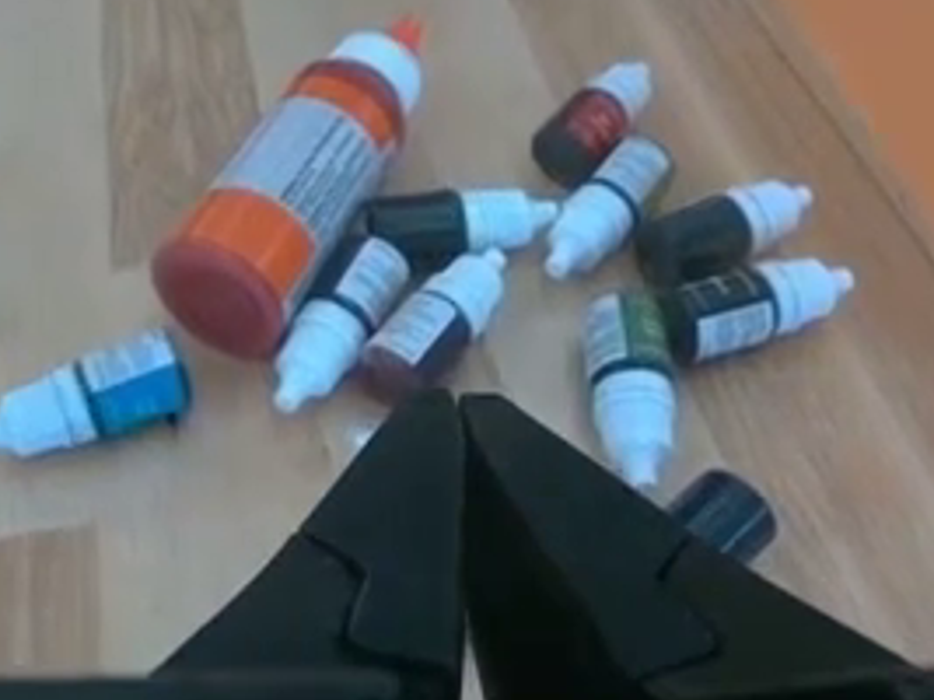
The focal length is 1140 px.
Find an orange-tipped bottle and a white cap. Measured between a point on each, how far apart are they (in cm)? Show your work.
Orange-tipped bottle: pixel (253, 243), depth ≈ 26.1 cm
White cap: pixel (634, 393), depth ≈ 24.7 cm
Offset in the image plane ≈ 9.0 cm
Depth offset = 26.1 - 24.7 = 1.4 cm
Distance = √(offset in the image plane² + depth offset²) = √(9.0² + 1.4²) = 9.1 cm
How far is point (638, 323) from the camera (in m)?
0.259
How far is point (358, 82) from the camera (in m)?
0.300
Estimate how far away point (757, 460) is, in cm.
25.5
